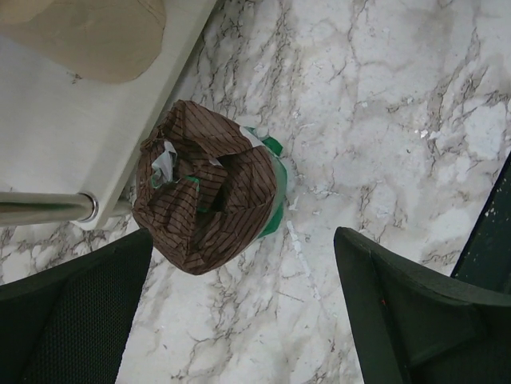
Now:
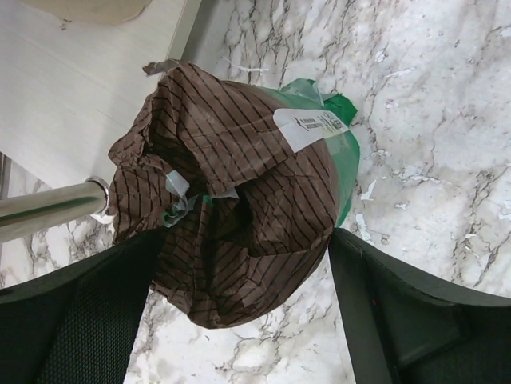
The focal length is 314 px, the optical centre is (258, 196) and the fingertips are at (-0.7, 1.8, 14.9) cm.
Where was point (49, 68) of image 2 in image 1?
[57, 109]
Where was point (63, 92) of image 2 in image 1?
[67, 127]
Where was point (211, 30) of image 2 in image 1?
[182, 94]
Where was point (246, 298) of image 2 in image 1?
[221, 246]
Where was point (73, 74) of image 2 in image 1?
[77, 114]
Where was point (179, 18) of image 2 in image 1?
[165, 83]
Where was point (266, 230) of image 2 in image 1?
[233, 197]
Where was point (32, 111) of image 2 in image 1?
[34, 143]
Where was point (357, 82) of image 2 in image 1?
[282, 130]
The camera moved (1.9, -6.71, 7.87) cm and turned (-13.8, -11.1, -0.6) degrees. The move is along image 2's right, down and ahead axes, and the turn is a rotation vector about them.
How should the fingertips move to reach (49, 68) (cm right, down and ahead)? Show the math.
Match in image 1: (57, 109)
Lens distortion: small
Corrected for the turn = (57, 109) rotated by (13.8, 11.1, 0.6) degrees = (121, 32)
Shift in x = 121 - 49 = 72 px
Pixels from centre = 121 - 258 = -137 px
Depth = (focal length * move right - pixels from centre * move ahead) / shift = (314 * 1.9 - (-137) * 7.87) / 72 = (596.6 - (-1078.19)) / 72 = 1674.79 / 72 = 23.3 cm
Right of the camera ~ -15.7 cm
Down from the camera ~ -9.6 cm
From the fingertips = (right, down, depth) - fingertips = (-15.7, -9.6, 23.3) - (-0.7, 1.8, 14.9) = (-15.0, -11.4, 8.4) cm
Is that point where the fingertips would close? no
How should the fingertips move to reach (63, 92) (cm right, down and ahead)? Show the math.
Match in image 1: (67, 127)
Lens distortion: small
Corrected for the turn = (67, 127) rotated by (13.8, 11.1, 0.6) degrees = (132, 51)
Shift in x = 132 - 63 = 69 px
Pixels from centre = 132 - 258 = -126 px
Depth = (focal length * move right - pixels from centre * move ahead) / shift = (314 * 1.9 - (-126) * 7.87) / 69 = (596.6 - (-991.62)) / 69 = 1588.22 / 69 = 23.0 cm
Right of the camera ~ -14.5 cm
Down from the camera ~ -7.7 cm
From the fingertips = (right, down, depth) - fingertips = (-14.5, -7.7, 23.0) - (-0.7, 1.8, 14.9) = (-13.8, -9.5, 8.1) cm
Is that point where the fingertips would close? no
